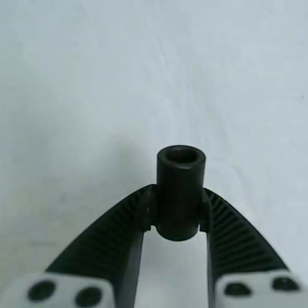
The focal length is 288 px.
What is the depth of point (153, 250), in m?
0.174
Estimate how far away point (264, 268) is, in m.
0.084
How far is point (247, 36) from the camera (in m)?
0.179
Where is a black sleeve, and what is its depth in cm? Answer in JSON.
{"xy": [179, 183], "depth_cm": 12.0}
